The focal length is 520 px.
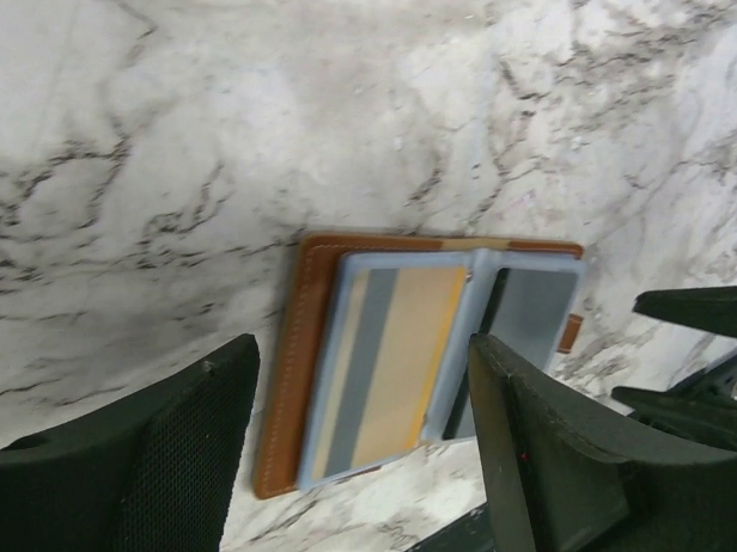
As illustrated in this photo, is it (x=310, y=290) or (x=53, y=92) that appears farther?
(x=310, y=290)

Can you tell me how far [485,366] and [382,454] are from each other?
0.345 ft

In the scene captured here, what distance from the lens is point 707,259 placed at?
0.36m

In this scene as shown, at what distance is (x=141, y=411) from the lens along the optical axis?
8.9cm

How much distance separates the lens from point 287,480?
195 millimetres

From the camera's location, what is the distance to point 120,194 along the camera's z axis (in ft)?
0.43

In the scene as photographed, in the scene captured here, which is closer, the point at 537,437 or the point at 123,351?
the point at 537,437

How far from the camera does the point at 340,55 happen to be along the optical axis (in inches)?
5.82

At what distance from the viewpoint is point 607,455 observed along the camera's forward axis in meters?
0.06

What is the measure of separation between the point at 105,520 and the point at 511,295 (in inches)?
7.07

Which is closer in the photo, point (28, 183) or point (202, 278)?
point (28, 183)

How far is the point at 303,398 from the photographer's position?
0.18m

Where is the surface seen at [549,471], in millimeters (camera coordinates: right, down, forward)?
(28, 30, 77)

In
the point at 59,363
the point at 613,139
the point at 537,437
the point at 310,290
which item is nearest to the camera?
the point at 537,437

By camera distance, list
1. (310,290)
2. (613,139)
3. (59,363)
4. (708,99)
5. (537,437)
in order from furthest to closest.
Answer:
(708,99), (613,139), (310,290), (59,363), (537,437)

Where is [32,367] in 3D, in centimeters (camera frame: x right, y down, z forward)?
(-8.5, 2.3, 13.4)

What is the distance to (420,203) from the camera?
0.19 m

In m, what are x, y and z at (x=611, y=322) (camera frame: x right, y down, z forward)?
(0.150, 0.028, 0.313)

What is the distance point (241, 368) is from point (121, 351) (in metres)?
0.04

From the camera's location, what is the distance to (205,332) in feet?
0.52

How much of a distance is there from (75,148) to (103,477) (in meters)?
0.08

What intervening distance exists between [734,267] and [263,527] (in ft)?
1.33
